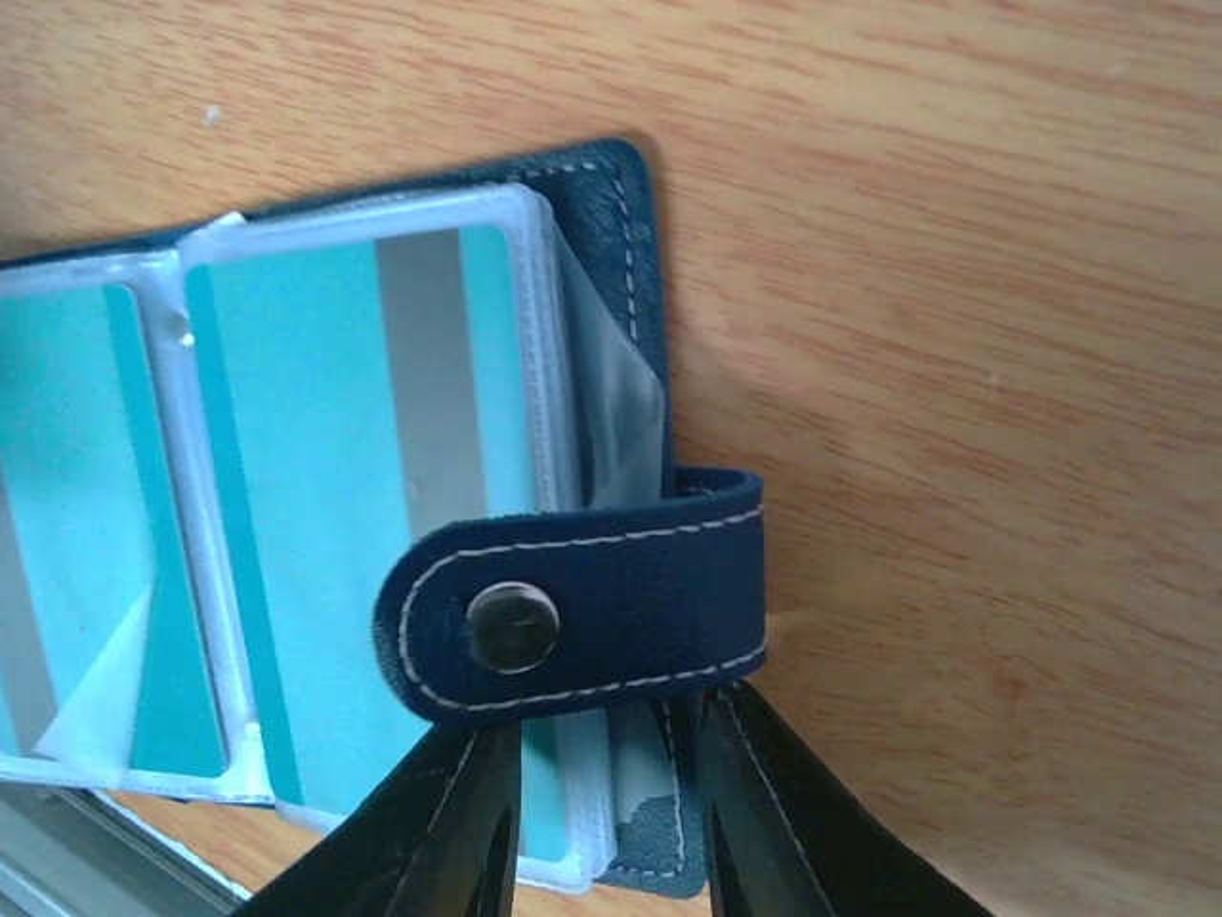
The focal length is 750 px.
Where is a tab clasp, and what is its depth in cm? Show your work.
Pixel: (611, 597)
Endpoints: (375, 641), (763, 564)
Size in the image = sqrt((763 - 375)^2 + (641 - 564)^2) = 396 px
Actual size ≈ 4.1 cm
Depth = focal length * actual size / size in the image = 750 * 4.1 / 396 = 7.8 cm
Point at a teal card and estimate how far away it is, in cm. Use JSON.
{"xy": [306, 440], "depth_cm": 10.7}
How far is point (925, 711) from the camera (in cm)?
9.3
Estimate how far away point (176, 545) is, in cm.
12.0
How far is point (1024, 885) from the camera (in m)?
0.092
